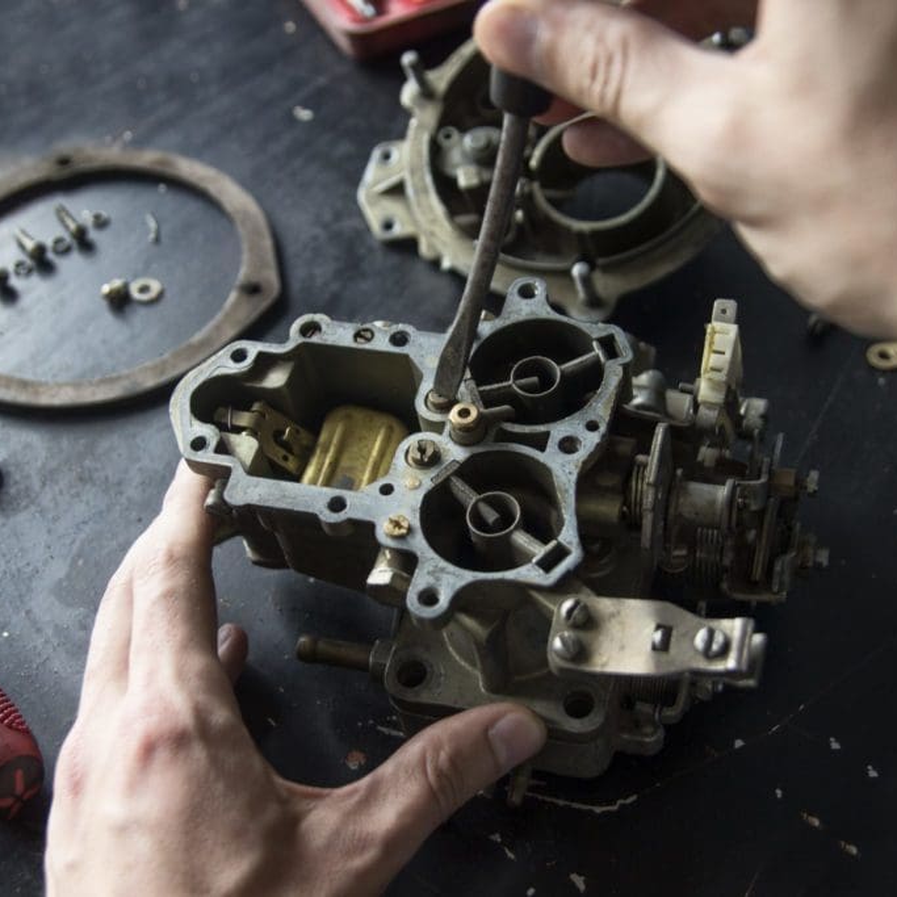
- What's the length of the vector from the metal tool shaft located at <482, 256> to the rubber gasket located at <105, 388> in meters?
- 0.148 meters
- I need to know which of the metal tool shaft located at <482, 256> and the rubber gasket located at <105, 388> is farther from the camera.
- the rubber gasket
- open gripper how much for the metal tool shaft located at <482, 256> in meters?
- 0.005 meters
